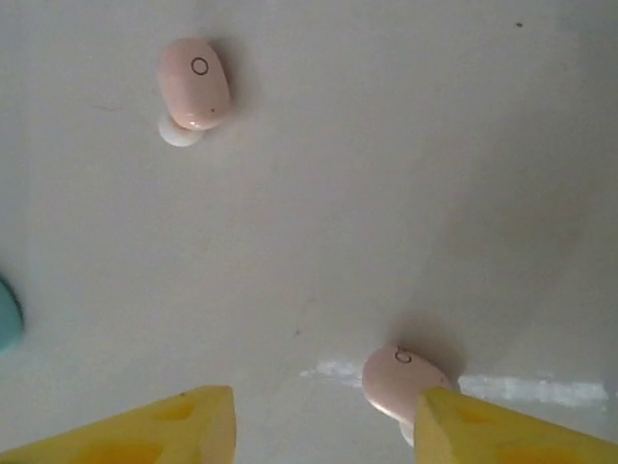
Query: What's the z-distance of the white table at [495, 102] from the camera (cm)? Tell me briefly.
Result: Along the camera's viewing axis, the white table at [495, 102] is 10.1 centimeters out.
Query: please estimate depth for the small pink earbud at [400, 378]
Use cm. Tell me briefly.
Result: The range from the camera to the small pink earbud at [400, 378] is 12.3 centimeters.
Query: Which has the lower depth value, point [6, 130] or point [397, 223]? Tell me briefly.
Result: Between point [6, 130] and point [397, 223], the lens is nearest to point [397, 223].
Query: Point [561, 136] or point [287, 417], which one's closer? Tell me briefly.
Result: Looking at point [287, 417] and point [561, 136], what sits nearer the lens is point [561, 136].
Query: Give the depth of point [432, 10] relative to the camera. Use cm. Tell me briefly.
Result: The depth of point [432, 10] is 10.1 centimeters.
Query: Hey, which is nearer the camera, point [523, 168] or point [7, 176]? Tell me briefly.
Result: Between point [523, 168] and point [7, 176], the lens is nearest to point [523, 168].
